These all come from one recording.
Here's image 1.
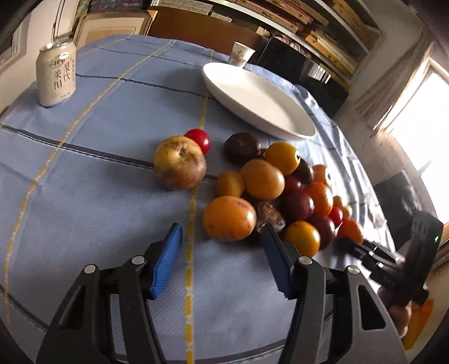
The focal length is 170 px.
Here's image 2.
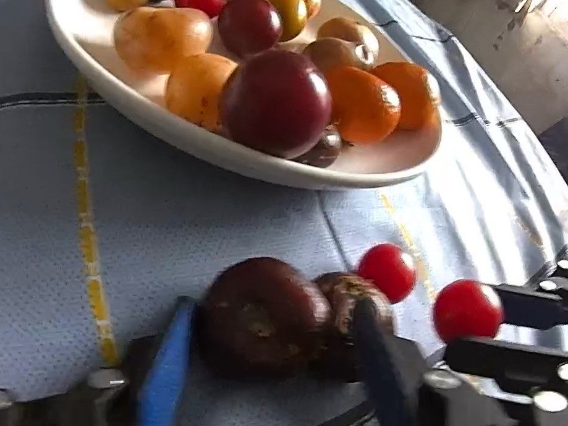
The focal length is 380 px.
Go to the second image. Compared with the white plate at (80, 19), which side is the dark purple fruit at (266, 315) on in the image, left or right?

Right

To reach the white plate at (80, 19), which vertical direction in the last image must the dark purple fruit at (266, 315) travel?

Up

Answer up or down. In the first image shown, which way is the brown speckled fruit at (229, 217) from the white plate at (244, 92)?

Down

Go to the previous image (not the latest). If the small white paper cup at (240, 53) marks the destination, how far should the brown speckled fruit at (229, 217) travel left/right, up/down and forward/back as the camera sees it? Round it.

Right 0.05 m / up 0.43 m / forward 0.30 m

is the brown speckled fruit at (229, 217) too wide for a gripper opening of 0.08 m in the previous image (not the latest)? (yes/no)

No

